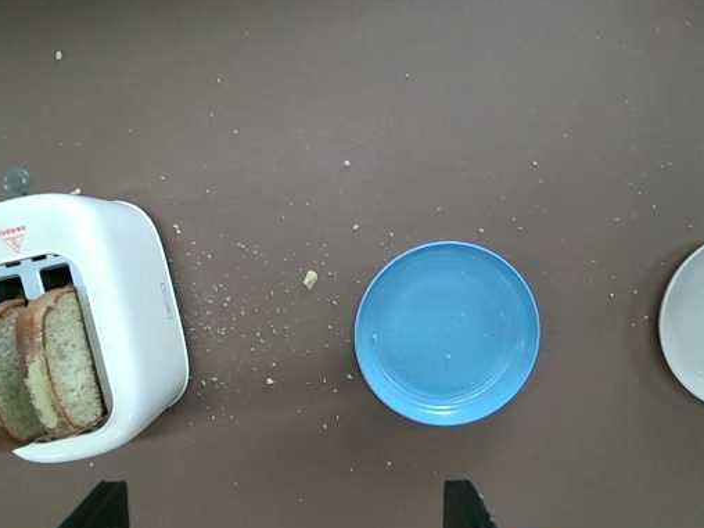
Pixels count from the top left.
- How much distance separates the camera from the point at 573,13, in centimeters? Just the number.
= 59.3
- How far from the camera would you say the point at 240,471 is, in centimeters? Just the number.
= 59.0
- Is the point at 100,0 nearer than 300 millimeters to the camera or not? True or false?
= False.
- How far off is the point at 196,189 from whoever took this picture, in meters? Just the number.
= 0.578
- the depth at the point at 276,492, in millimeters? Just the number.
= 593
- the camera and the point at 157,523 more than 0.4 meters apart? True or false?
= True.
